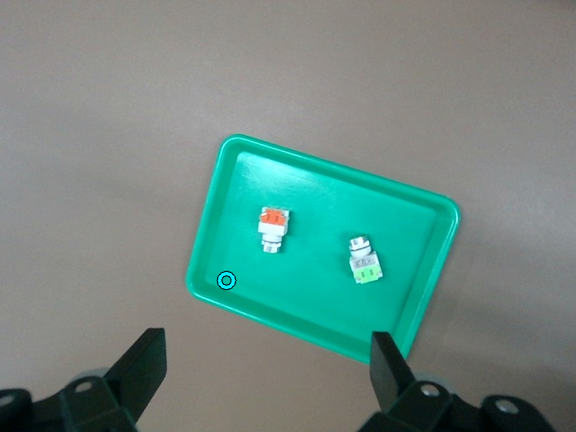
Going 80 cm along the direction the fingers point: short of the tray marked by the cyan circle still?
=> No
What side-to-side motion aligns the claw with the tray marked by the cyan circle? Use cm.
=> 9.0 cm left
